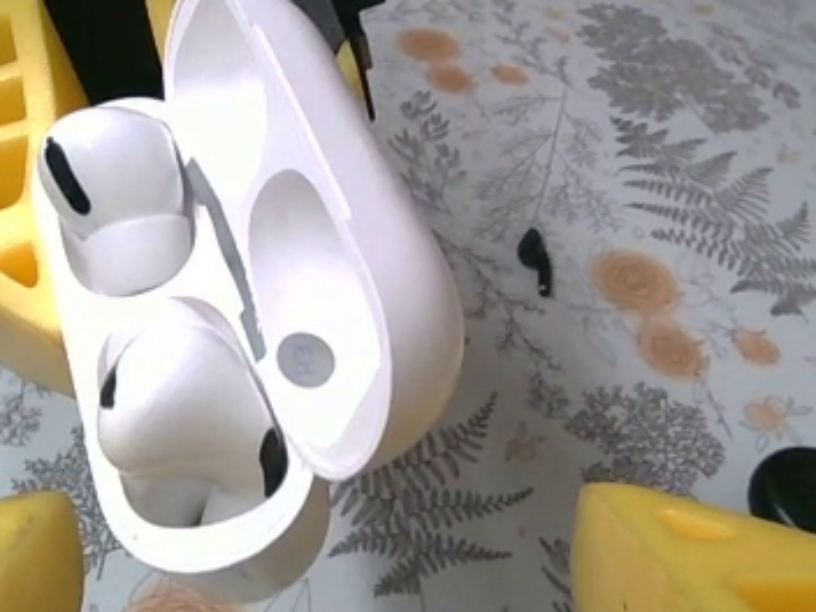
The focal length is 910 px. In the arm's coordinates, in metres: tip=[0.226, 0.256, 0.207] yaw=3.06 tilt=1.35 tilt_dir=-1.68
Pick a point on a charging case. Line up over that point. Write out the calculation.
Charging case: pixel (318, 270)
Spot straight below the gripper: (328, 532)
Error right in the picture ≈ -0.003 m
Error up in the picture ≈ 0.013 m
Picture right, in the arm's axes = (cos(yaw), sin(yaw)) = (cos(3.06), sin(3.06)) = (-0.997, 0.082)
Picture up, in the arm's axes = (-sin(yaw), cos(yaw)) = (-0.082, -0.997)
Move = error right × picture right + error up × picture up = -0.003 × (-0.997, 0.082) + 0.013 × (-0.082, -0.997) = (0.002, -0.013) m
Goal = tip + move = (0.226, 0.256) + (0.002, -0.013) = (0.228, 0.243) m
Length of the move = √(0.002² + (-0.013)²) = 0.013 m
Already lined up (within 0.02 m)? 0.013 < 0.02, so yes
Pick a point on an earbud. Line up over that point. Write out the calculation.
Earbud: pixel (112, 165)
Spot straight below the gripper: (328, 532)
Error right in the picture ≈ -0.025 m
Error up in the picture ≈ 0.028 m
Picture right, in the arm's axes = (cos(yaw), sin(yaw)) = (cos(3.06), sin(3.06)) = (-0.997, 0.082)
Picture up, in the arm's axes = (-sin(yaw), cos(yaw)) = (-0.082, -0.997)
Move = error right × picture right + error up × picture up = -0.025 × (-0.997, 0.082) + 0.028 × (-0.082, -0.997) = (0.023, -0.030) m
Goal = tip + move = (0.226, 0.256) + (0.023, -0.030) = (0.249, 0.226) m
Length of the move = √(0.023² + (-0.030)²) = 0.038 m
Already lined up (within 0.02 m)? 0.038 ≥ 0.02, so no
